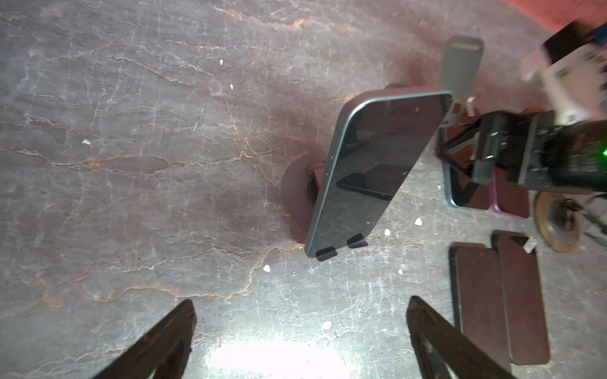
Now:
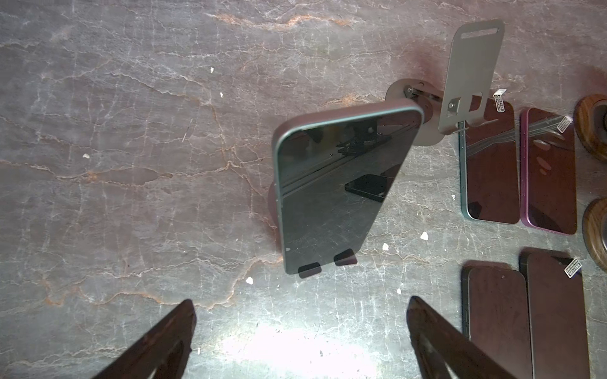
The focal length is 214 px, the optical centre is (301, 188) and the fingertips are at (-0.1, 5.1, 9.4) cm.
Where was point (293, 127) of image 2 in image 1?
[367, 99]
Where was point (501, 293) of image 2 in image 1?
[480, 269]
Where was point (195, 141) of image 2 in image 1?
[207, 131]
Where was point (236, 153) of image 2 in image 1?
[248, 143]
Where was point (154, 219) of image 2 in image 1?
[166, 209]
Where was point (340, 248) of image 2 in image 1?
[354, 232]
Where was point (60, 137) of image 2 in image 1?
[55, 121]
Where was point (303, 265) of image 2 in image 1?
[320, 249]
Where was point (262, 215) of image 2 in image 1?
[276, 205]
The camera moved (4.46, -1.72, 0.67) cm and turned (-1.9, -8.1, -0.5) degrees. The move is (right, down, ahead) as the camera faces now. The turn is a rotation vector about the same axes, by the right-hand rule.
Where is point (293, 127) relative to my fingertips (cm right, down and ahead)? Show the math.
In image 1: (367, 99)
Lens distortion: small
Without the rotation = (367, 99) rotated by (1.9, 8.1, 0.5) degrees = (404, 86)
Parallax in x = 404 - 293 = 111 px
Pixels from centre = 404 - 301 = 103 px
Depth = (focal length * move right - pixels from centre * move ahead) / parallax = (214 * 4.46 - 103 * 0.67) / 111 = (954.44 - 69.01) / 111 = 885.43 / 111 = 8.0 cm
Right of the camera ≈ -0.3 cm
Down from the camera ≈ -2.1 cm
Offset = (right, down, depth) - fingertips = (-0.3, -2.1, 8.0) - (-0.1, 5.1, 9.4) = (-0.2, -7.2, -1.4) cm
Is that point where the fingertips would close? no
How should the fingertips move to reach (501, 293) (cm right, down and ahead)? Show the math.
In image 1: (480, 269)
Lens distortion: small
Without the rotation = (480, 269) rotated by (1.9, 8.1, 0.5) degrees = (535, 274)
Parallax in x = 535 - 501 = 34 px
Pixels from centre = 535 - 301 = 234 px
Depth = (focal length * move right - pixels from centre * move ahead) / parallax = (214 * 4.46 - 234 * 0.67) / 34 = (954.44 - 156.78) / 34 = 797.66 / 34 = 23.5 cm
Right of the camera ≈ 22.1 cm
Down from the camera ≈ 10.9 cm
Offset = (right, down, depth) - fingertips = (22.1, 10.9, 23.5) - (-0.1, 5.1, 9.4) = (22.2, 5.8, 14.1) cm
Is that point where the fingertips would close? no
